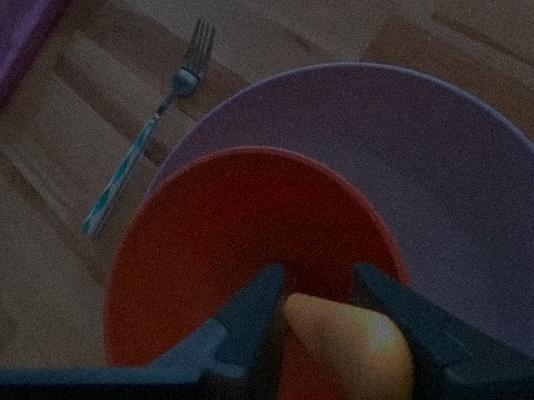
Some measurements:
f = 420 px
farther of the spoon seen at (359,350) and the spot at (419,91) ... spot at (419,91)
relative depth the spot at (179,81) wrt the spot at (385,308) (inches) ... 9.4
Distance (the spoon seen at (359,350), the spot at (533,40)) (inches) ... 8.8
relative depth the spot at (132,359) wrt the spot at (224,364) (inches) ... 5.7
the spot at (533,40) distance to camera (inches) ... 8.7
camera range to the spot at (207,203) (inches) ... 8.5
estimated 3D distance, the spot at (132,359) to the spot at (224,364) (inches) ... 6.6
